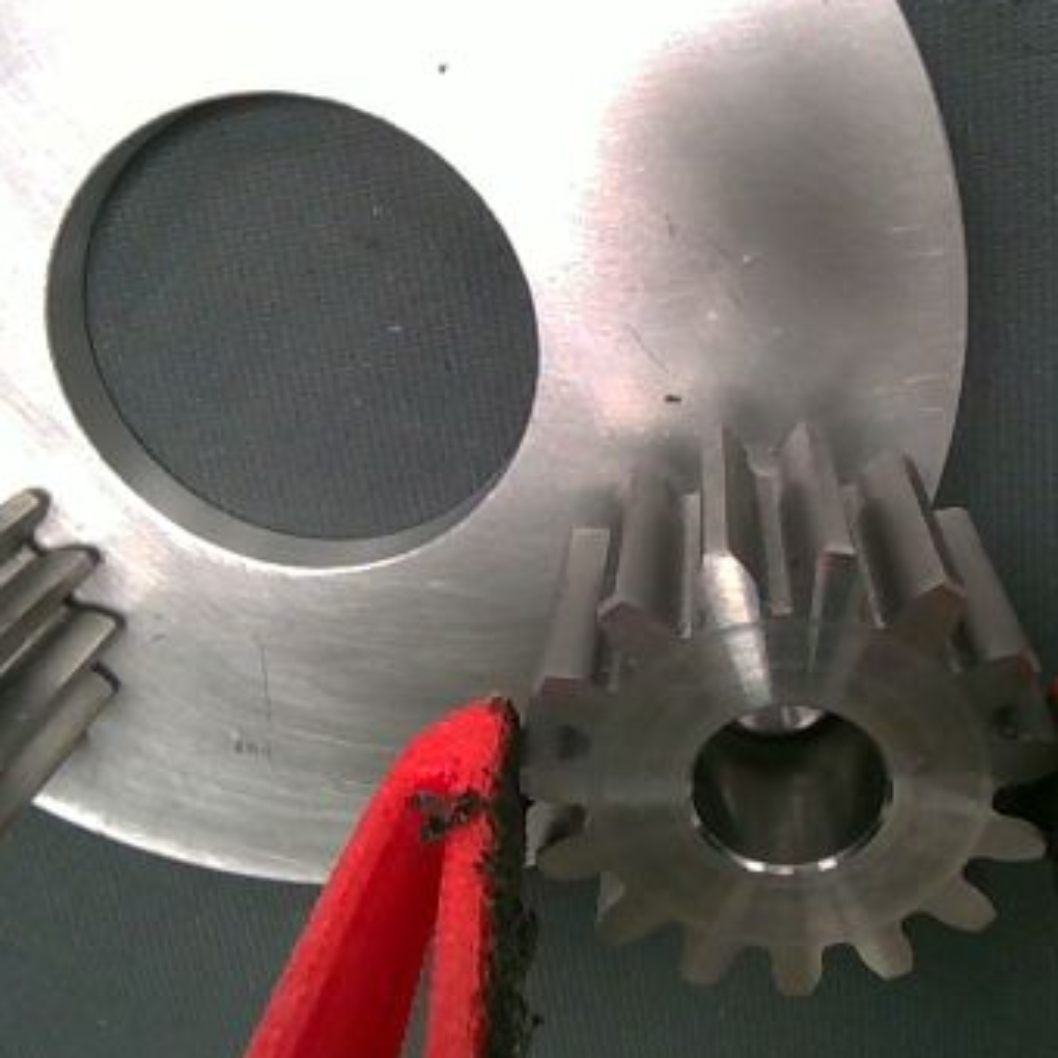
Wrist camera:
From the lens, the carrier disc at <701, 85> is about 112 mm away.
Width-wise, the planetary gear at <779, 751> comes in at 38 mm.
